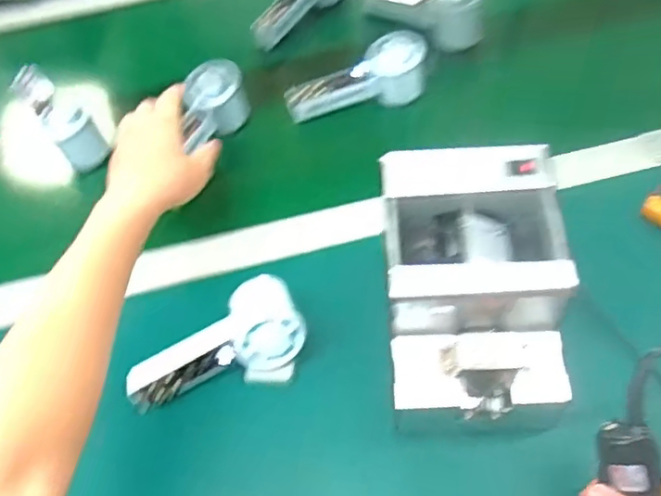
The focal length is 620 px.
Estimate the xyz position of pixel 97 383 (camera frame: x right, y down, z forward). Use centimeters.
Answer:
(-15.8, 9.2, 42.5)

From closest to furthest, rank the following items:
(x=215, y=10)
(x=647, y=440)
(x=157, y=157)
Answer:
1. (x=647, y=440)
2. (x=157, y=157)
3. (x=215, y=10)

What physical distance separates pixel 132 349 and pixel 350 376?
0.20 meters

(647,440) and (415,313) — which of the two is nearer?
(647,440)

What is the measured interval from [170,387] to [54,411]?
0.14 meters

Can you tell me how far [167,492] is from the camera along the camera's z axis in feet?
1.75

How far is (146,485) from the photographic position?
1.751ft

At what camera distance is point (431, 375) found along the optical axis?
447mm

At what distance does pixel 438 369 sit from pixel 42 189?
2.037ft

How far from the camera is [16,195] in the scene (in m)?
0.81

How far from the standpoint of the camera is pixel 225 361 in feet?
1.71

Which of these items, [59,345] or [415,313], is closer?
[59,345]

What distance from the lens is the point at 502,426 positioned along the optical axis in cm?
49.5

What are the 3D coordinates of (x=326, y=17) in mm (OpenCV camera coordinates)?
(-5, -303, 808)

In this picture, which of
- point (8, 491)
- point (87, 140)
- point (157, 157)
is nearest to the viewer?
point (8, 491)

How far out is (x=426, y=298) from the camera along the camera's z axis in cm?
42.2

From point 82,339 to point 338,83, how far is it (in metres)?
0.40

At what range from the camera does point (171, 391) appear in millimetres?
530

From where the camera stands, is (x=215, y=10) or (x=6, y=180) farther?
(x=215, y=10)

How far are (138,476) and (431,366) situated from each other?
274mm

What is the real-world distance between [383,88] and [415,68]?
0.04m

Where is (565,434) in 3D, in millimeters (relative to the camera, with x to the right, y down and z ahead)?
(182, 144, 476)

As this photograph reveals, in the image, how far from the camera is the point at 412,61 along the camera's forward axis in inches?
26.39
